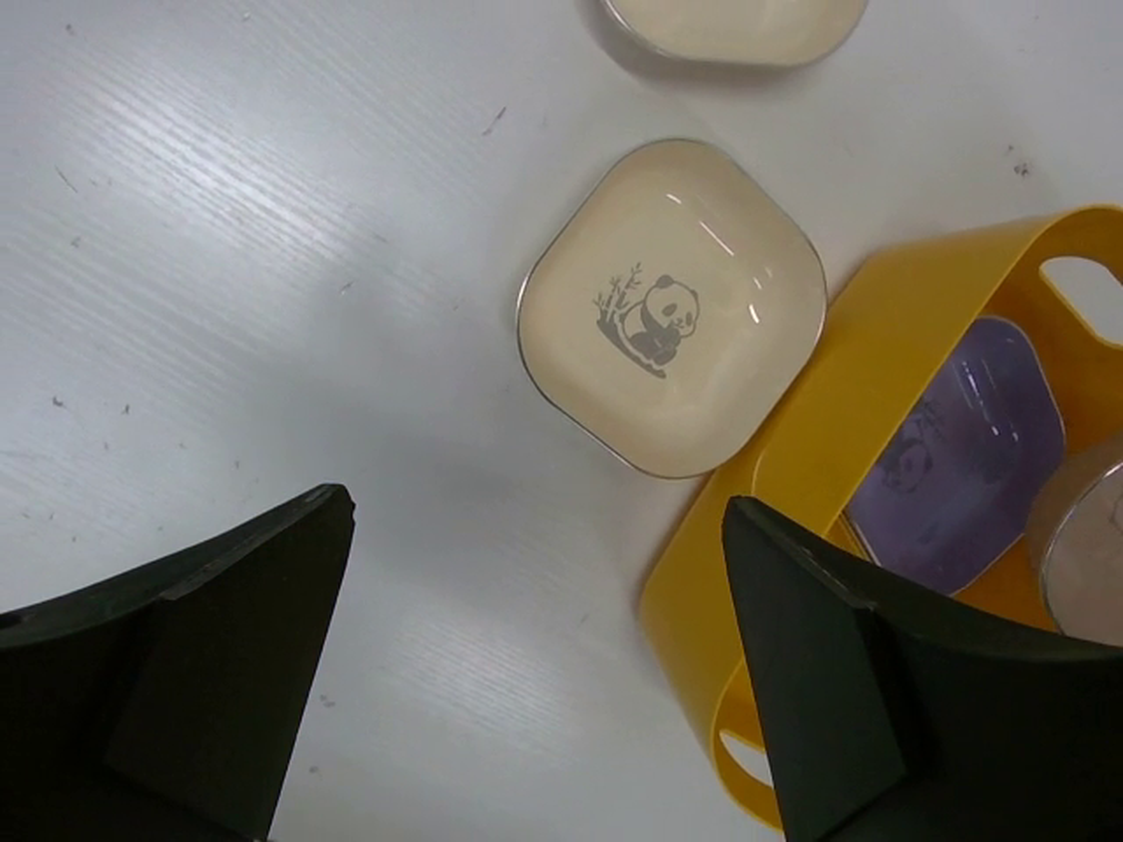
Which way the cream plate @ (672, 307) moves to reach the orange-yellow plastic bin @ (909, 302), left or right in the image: right.
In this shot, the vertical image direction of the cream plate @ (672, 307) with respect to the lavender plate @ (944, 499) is up.
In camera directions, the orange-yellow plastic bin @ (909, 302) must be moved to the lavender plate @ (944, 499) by 0.06 metres to the right, 0.10 metres down and 0.08 metres forward.
